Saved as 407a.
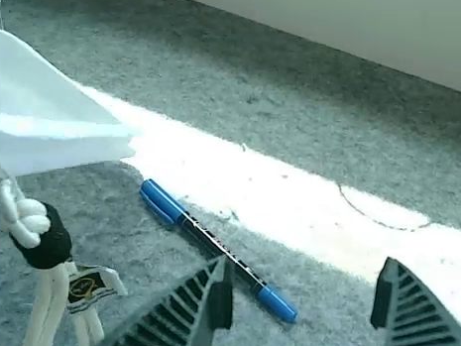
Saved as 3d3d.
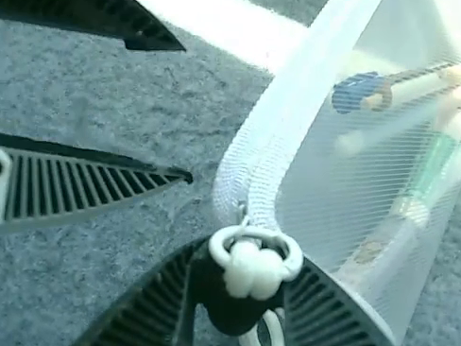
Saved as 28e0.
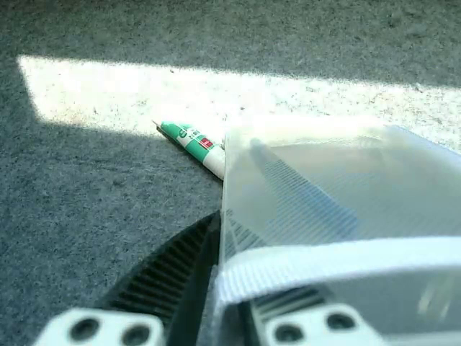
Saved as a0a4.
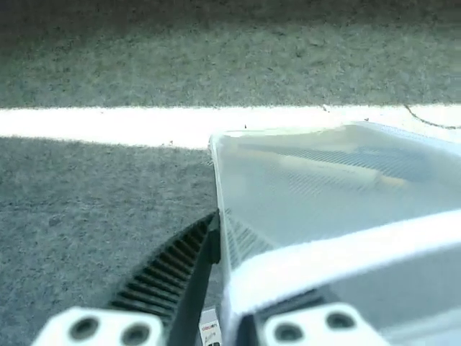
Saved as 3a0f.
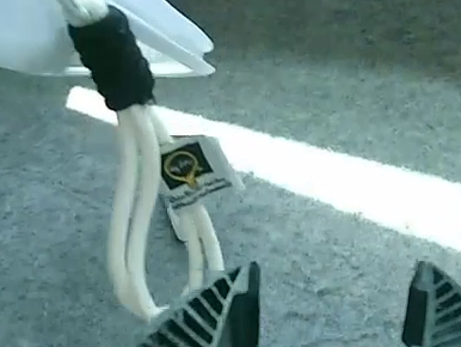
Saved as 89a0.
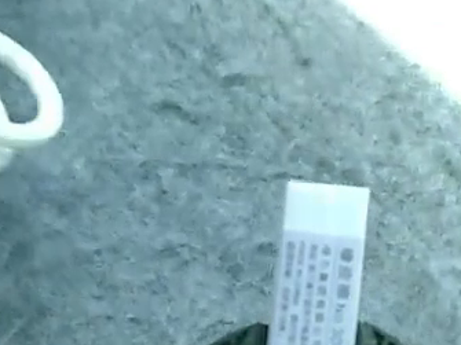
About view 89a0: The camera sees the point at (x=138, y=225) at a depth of 194 millimeters.
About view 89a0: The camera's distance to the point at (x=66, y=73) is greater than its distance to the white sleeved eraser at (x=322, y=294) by 90 millimeters.
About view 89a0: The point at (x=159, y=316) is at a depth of 188 millimeters.
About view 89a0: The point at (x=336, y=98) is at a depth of 198 millimeters.
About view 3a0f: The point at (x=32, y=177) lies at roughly 431 millimeters from the camera.
